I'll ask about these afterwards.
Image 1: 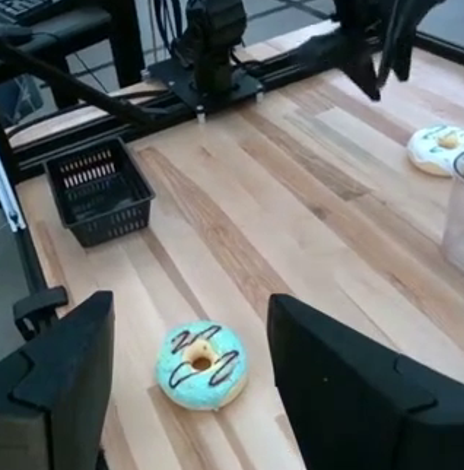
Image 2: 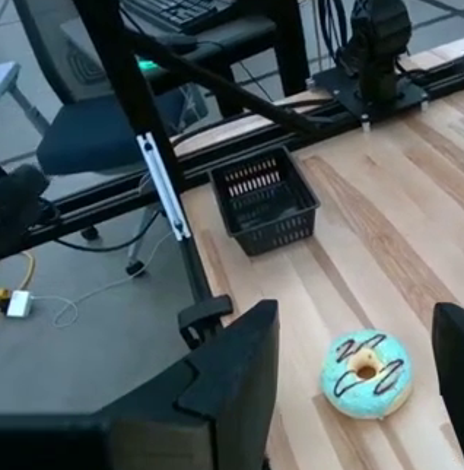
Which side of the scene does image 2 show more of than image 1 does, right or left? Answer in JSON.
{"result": "left"}

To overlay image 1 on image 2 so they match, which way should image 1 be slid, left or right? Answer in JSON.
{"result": "right"}

